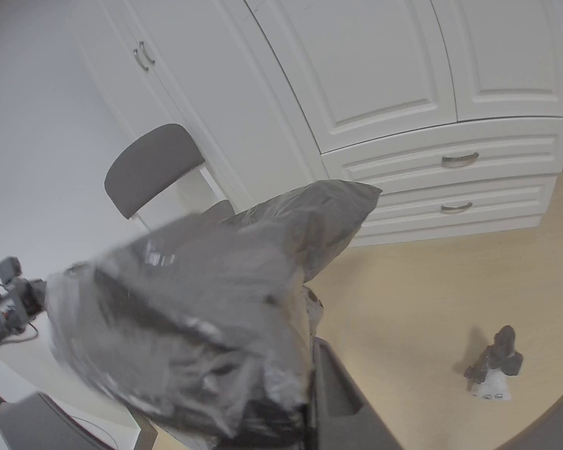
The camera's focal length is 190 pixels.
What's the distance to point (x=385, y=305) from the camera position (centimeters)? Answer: 56 cm.
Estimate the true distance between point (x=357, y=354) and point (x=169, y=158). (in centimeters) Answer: 90 cm.
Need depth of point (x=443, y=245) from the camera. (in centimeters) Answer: 59 cm.
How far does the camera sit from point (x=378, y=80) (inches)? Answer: 15 in.
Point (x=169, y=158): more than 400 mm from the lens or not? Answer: Yes.
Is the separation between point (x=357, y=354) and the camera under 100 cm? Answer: Yes.
